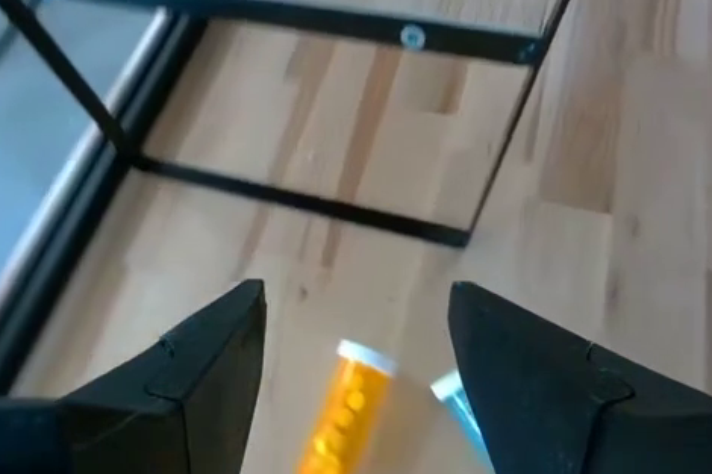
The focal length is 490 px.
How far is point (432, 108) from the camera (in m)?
0.29
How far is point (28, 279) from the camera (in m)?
0.26
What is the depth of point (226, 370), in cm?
7.3
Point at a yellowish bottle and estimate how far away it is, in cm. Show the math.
Pixel: (365, 368)
Edge pixels: (323, 412), (372, 428)
Size in the image = sqrt((372 - 323)^2 + (428 - 412)^2) = 52 px
Actual size ≈ 2.3 cm
Distance from the camera = focal length * actual size / size in the image = 490 * 2.3 / 52 = 21.7 cm
